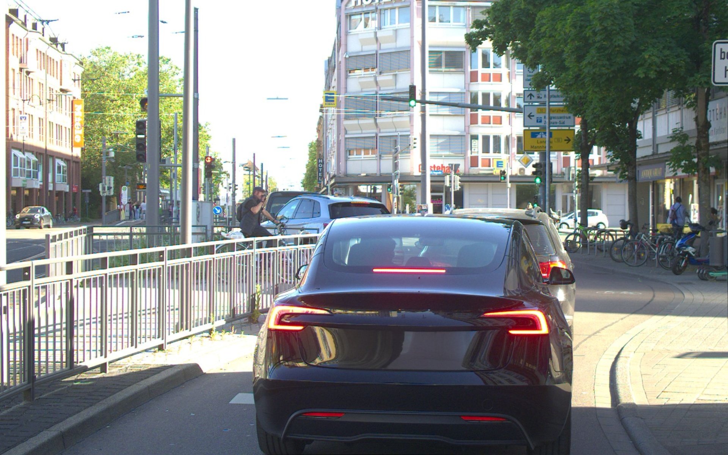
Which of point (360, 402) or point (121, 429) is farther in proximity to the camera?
point (121, 429)

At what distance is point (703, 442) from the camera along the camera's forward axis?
830cm

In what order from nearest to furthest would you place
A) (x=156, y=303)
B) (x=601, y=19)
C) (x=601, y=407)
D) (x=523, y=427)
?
(x=523, y=427), (x=601, y=407), (x=156, y=303), (x=601, y=19)

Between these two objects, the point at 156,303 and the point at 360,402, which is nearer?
the point at 360,402

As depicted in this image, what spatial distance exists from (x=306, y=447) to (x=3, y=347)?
2.09m

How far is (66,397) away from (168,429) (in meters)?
0.98

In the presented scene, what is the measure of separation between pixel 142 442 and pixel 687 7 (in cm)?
2204

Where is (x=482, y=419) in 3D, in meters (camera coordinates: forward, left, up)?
(6.76, -0.63, -1.02)

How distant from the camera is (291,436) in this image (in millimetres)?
7058

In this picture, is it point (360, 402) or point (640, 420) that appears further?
point (640, 420)

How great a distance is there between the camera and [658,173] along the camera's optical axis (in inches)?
1810

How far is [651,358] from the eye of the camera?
1286 centimetres

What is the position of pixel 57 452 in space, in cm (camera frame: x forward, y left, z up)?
(749, 175, -131)

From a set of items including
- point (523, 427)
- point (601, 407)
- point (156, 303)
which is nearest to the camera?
point (523, 427)

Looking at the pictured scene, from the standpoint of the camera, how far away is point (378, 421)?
270 inches

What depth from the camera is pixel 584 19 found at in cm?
2837

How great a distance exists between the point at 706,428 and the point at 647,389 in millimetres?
1815

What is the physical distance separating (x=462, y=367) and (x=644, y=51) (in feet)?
73.3

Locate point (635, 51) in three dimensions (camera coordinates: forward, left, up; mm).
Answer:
(28724, -6062, 3758)

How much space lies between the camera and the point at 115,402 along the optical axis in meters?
9.06

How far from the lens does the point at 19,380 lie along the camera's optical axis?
28.0ft

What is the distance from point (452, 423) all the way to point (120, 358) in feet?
14.3

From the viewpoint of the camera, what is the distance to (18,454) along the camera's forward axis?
7.22 metres
